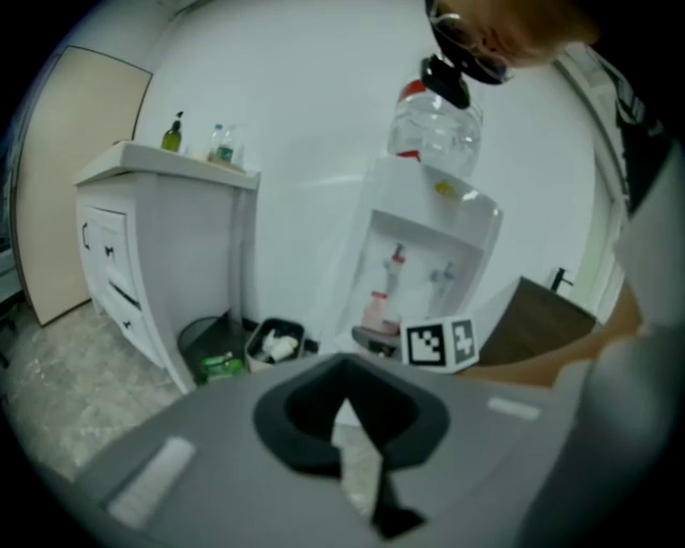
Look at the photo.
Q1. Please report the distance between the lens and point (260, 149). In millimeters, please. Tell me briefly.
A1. The distance between the lens and point (260, 149) is 508 millimetres.

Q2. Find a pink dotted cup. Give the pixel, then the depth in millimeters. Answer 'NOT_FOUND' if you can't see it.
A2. NOT_FOUND

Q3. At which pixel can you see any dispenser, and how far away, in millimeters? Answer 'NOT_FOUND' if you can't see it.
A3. (428, 258), 304 millimetres

